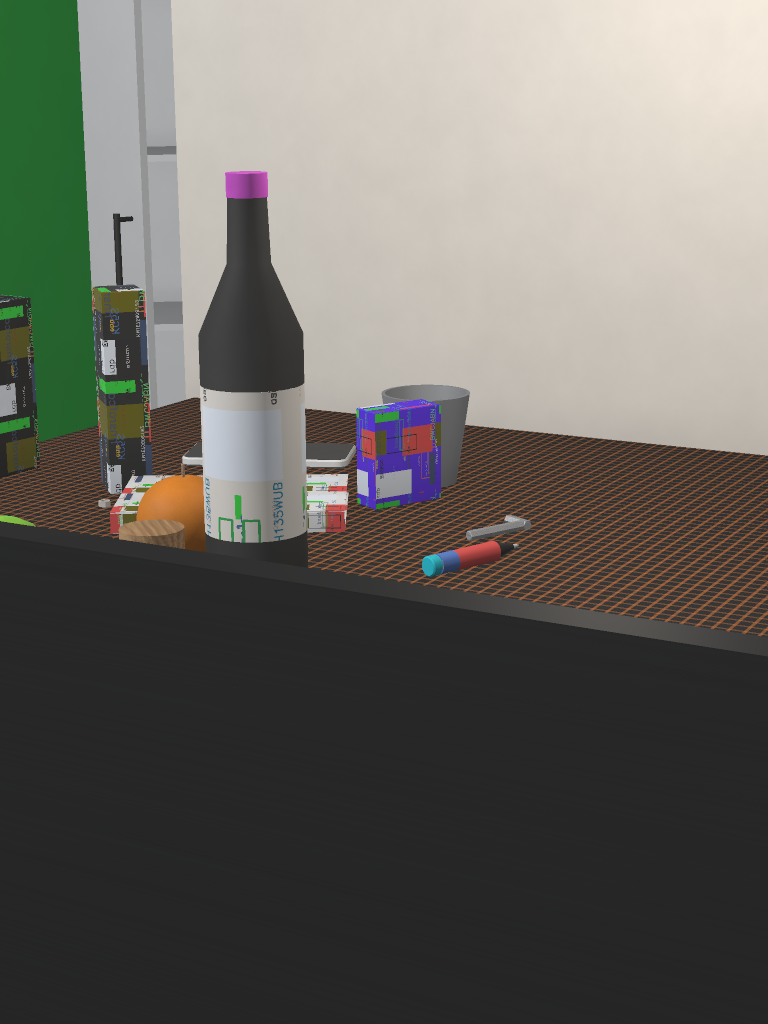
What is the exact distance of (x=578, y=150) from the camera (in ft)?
5.769

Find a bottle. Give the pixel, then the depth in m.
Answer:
(253,395), 1.263 m

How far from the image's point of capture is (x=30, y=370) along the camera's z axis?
66.23 inches

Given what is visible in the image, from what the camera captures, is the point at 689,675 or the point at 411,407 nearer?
the point at 689,675

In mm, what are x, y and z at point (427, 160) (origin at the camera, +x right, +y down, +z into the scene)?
(45, -363, 1842)

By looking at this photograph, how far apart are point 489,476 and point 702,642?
1.034 m

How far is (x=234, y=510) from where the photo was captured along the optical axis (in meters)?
1.286

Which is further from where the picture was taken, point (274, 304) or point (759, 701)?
point (274, 304)

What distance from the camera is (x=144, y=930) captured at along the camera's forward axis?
2.573 ft

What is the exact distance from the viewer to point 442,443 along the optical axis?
1601 millimetres

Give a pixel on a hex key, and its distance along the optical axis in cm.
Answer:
[500, 529], 145.5 cm

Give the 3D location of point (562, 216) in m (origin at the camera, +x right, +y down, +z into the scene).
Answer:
(0.178, -0.295, 1.782)

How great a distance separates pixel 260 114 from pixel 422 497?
0.577 meters

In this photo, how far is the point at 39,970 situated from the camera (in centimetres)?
82.2

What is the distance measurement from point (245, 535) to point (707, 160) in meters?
0.675

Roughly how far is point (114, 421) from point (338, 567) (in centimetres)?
32.4

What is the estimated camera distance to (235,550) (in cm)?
129.4

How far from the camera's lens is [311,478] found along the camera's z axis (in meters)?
1.578

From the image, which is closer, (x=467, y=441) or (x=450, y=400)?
(x=450, y=400)
